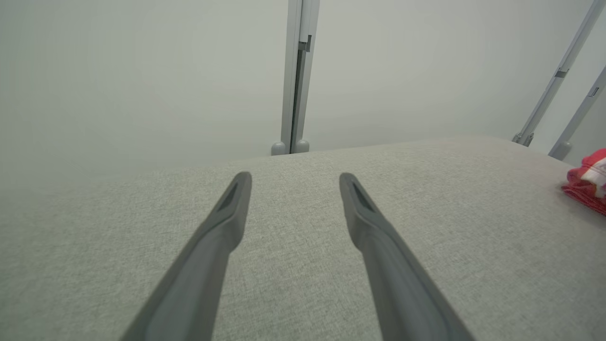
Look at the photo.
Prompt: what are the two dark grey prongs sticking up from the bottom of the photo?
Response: they look like the two fingers of a gripper.

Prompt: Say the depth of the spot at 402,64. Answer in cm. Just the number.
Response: 63.7

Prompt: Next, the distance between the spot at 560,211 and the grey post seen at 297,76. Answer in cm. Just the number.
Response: 52.6

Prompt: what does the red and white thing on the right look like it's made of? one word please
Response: fabric

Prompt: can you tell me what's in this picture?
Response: a gripper's view over a mostly bare, speckled grey surface, with pale panels and metal posts behind it and something red and white at the right edge.

